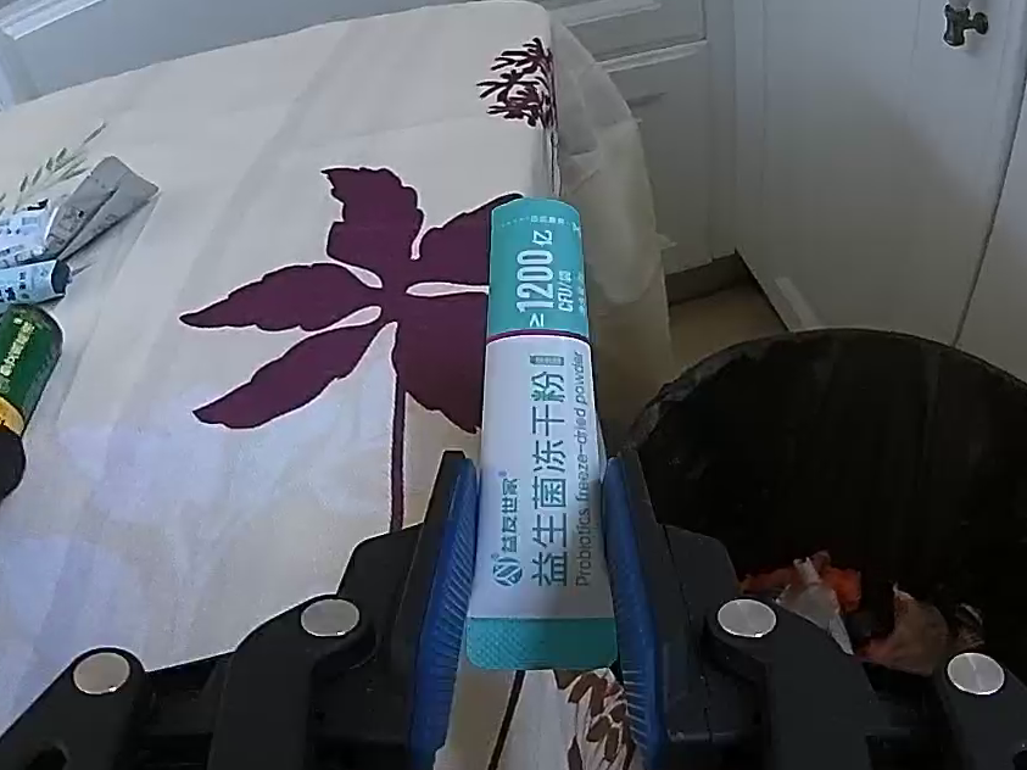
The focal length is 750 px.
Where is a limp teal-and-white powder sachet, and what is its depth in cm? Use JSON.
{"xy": [541, 417], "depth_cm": 12.7}
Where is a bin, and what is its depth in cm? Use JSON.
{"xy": [1004, 480], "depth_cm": 35.8}
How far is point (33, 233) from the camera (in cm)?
24.2
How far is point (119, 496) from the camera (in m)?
0.167
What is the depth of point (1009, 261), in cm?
42.9
